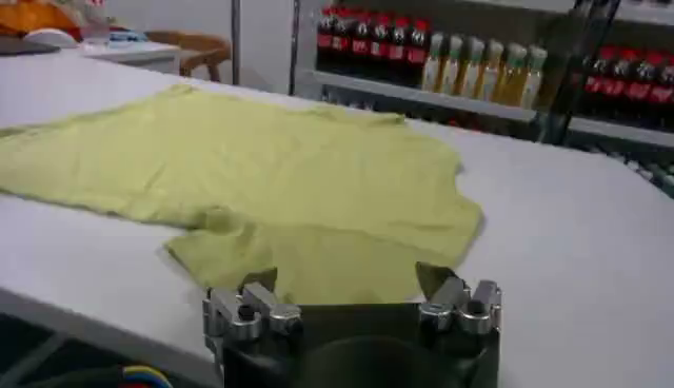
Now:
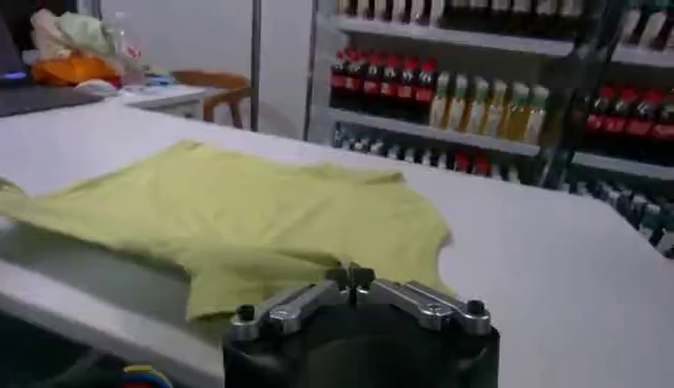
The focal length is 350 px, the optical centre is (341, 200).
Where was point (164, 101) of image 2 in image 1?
[135, 56]
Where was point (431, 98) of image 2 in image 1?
[424, 59]
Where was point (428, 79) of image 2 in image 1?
[421, 39]
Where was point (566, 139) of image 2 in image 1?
[563, 104]
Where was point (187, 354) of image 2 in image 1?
[149, 323]
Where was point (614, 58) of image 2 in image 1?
[617, 16]
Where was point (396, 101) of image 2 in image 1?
[387, 63]
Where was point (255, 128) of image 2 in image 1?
hidden
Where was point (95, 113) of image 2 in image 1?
[54, 63]
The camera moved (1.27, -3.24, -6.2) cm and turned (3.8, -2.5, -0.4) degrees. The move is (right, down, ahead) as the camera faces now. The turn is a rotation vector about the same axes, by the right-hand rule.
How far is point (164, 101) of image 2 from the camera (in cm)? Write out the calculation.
Match in image 1: (135, 56)
Lens distortion: small
Without the rotation = (135, 56) rotated by (-3.8, 2.5, 0.4) degrees = (161, 84)
Disparity in y = 84 - 101 = -17 px
Pixels from centre = 84 - 200 = -116 px
Depth = (focal length * move down - pixels from centre * move ahead) / disparity = (350 * (-3.24) - (-116) * (-6.2)) / (-17) = (-1134 - 719.2) / (-17) = -1853.2 / (-17) = 109.0 cm
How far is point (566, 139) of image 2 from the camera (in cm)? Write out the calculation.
Match in image 1: (563, 104)
Lens distortion: small
Without the rotation = (563, 104) rotated by (-3.8, 2.5, 0.4) degrees = (582, 128)
Disparity in x = 582 - 566 = 16 px
Pixels from centre = 582 - 341 = 241 px
Depth = (focal length * move right - pixels from centre * move ahead) / disparity = (350 * 1.27 - 241 * (-6.2)) / 16 = (444.5 - (-1494.2)) / 16 = 1938.7 / 16 = 121.2 cm
